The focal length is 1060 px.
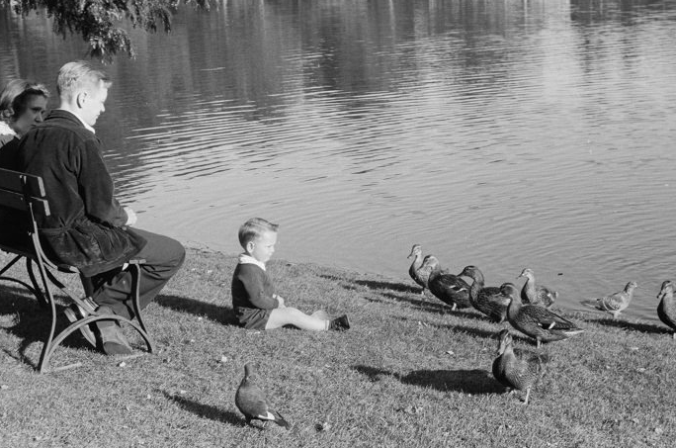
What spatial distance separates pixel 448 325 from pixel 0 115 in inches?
185

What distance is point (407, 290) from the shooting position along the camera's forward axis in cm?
1237

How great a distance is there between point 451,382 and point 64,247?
302 cm

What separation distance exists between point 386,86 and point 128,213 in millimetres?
22799

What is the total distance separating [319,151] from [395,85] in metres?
9.07

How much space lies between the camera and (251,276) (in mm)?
9186

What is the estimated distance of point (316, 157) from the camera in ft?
71.5

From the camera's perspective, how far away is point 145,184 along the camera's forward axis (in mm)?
20272

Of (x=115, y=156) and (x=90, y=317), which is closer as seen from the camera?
(x=90, y=317)

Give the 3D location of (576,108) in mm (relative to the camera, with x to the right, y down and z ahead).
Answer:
(5813, -2816, 25727)

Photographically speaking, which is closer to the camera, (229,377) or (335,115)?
(229,377)

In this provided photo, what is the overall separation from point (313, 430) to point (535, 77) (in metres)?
25.2

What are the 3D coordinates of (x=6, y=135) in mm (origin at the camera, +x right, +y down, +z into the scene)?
(-3095, -822, 9918)

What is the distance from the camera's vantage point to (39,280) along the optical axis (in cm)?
1071

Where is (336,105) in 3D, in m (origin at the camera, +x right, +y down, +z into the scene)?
(-0.04, -3.15, 28.10)

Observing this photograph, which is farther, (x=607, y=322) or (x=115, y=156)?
(x=115, y=156)

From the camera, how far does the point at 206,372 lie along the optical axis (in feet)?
26.1

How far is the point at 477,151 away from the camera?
2166 centimetres

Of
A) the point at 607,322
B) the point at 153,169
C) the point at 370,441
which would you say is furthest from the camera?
the point at 153,169

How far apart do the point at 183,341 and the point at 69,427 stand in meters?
1.97

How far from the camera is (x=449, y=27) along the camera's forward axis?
149 ft

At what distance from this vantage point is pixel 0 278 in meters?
9.00

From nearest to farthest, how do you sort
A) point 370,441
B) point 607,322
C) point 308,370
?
point 370,441, point 308,370, point 607,322
